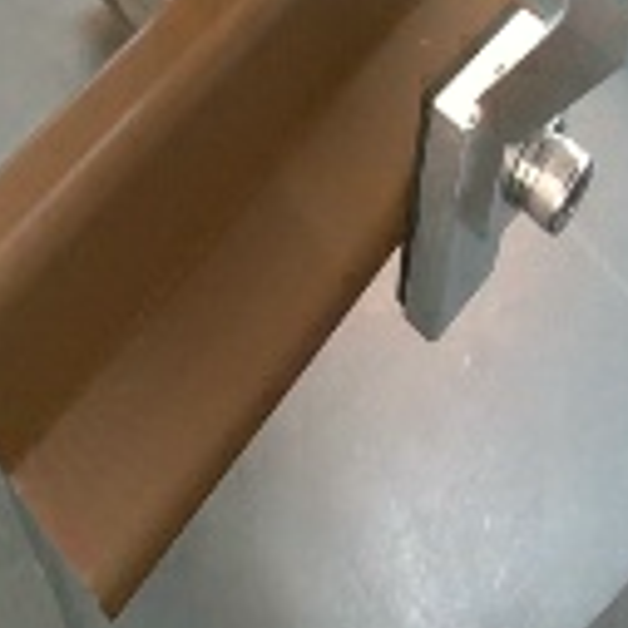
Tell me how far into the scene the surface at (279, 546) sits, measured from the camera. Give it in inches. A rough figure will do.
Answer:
The surface at (279, 546) sits about 11 in away.
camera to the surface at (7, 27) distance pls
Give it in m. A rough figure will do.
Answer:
0.40 m, roughly.
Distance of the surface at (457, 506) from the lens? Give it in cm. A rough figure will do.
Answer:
29 cm, roughly.
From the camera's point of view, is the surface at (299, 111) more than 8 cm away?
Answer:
yes
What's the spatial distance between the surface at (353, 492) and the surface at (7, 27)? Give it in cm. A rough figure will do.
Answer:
Just about 27 cm.
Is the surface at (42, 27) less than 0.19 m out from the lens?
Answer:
no
